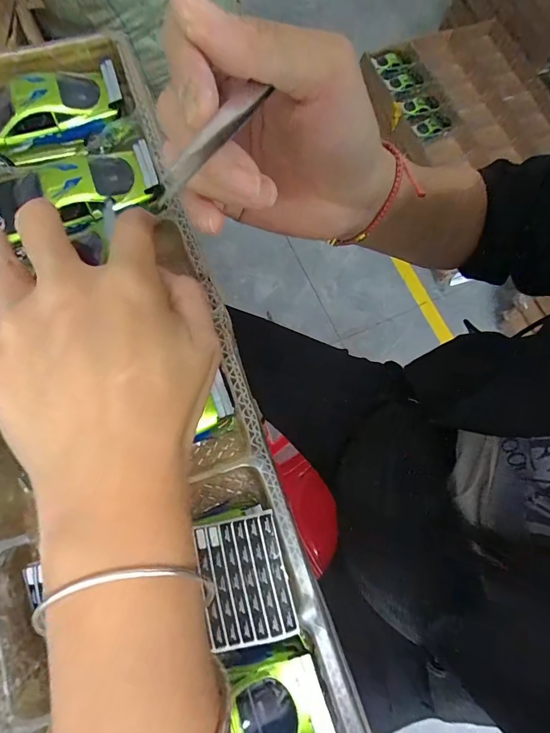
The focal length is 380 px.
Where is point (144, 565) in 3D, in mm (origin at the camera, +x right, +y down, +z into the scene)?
(-43, 65, 123)

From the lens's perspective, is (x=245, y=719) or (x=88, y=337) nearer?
(x=88, y=337)

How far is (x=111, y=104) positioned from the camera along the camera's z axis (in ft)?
0.887

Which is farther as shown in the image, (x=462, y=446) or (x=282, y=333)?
(x=282, y=333)

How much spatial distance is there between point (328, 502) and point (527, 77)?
1341 mm

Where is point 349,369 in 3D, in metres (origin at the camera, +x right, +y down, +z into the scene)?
(0.106, 0.004, 0.555)

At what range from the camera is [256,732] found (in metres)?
0.191

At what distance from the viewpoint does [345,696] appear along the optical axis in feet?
0.610

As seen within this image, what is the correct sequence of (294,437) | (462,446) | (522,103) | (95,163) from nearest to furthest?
(95,163), (462,446), (294,437), (522,103)

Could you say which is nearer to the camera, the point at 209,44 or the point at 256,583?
the point at 209,44

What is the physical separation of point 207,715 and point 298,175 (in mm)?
209

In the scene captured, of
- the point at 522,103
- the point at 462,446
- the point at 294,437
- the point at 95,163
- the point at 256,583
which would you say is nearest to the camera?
the point at 256,583

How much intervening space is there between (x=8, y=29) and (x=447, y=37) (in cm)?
107.3

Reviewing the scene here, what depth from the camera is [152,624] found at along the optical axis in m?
0.119

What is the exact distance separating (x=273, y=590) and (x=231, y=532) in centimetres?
3.3

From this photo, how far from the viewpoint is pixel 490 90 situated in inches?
43.70

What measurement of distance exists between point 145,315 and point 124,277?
0.054ft

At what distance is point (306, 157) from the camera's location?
0.561 feet

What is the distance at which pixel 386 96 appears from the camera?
104.9 centimetres

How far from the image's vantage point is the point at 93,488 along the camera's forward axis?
5.03 inches

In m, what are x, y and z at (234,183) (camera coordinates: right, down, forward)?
(-0.015, -0.068, 0.142)

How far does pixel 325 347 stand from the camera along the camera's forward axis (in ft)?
1.853

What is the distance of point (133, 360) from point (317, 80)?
0.126 m
